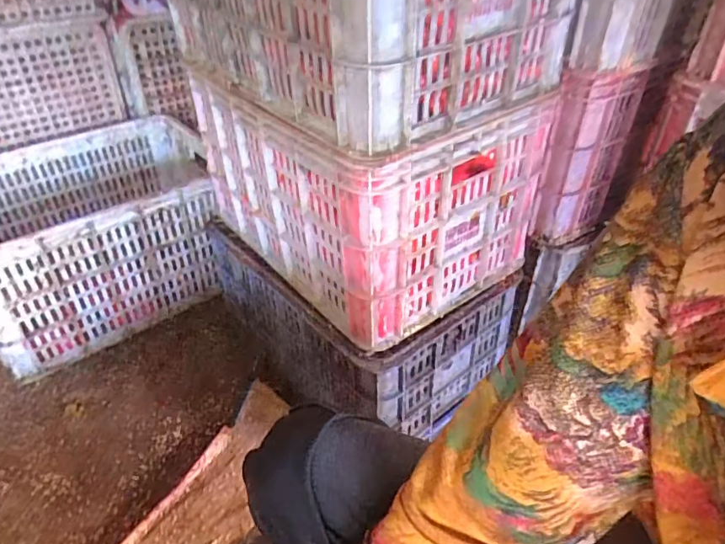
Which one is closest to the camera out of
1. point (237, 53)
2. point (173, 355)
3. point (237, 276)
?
point (237, 53)

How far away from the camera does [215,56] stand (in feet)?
1.950

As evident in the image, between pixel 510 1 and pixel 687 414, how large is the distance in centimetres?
49.0

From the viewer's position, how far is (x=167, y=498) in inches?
30.64

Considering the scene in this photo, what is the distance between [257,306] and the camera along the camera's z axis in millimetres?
840

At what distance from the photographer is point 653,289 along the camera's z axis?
0.742 feet

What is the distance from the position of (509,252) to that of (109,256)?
62.2 cm

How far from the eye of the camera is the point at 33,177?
907mm

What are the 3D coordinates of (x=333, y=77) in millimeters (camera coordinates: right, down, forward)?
(-27, -182, 485)

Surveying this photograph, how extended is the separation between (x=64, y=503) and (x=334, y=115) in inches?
27.51

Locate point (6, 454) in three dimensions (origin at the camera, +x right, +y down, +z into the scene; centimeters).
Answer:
(-56.9, 29.1, 83.1)

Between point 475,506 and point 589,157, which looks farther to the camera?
point 589,157

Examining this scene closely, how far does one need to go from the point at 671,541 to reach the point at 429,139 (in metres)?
0.411

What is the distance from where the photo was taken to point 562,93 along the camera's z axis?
69.2cm

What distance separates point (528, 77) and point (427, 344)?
0.362m

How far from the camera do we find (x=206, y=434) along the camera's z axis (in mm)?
862

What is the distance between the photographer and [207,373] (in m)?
0.923

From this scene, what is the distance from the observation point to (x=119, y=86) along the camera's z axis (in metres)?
0.903

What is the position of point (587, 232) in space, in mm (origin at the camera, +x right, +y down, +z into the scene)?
(370, -66, 853)

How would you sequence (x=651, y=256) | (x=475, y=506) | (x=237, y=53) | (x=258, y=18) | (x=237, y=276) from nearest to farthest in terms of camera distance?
(x=651, y=256) → (x=475, y=506) → (x=258, y=18) → (x=237, y=53) → (x=237, y=276)

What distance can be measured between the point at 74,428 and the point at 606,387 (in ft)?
2.863

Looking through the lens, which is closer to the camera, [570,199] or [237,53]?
[237,53]

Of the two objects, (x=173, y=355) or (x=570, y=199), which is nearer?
(x=570, y=199)
